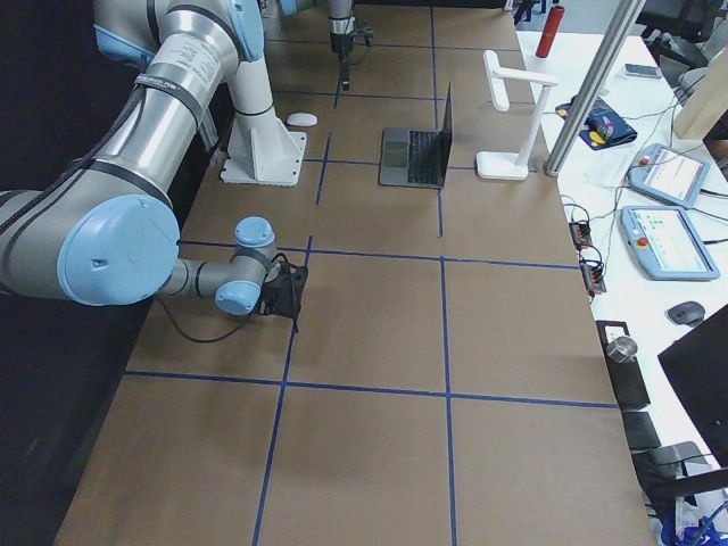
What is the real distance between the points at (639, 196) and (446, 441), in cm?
118.8
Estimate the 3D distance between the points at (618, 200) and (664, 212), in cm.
14.8
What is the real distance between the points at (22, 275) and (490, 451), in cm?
90.5
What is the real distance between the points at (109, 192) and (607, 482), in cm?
105.6
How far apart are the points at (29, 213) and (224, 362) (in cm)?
71.2
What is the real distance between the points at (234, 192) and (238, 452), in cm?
81.7
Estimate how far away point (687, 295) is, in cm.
129.2
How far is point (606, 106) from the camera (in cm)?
178.1
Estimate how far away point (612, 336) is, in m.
1.120
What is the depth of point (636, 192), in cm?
152.7
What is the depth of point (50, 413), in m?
0.935
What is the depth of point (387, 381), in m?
1.027
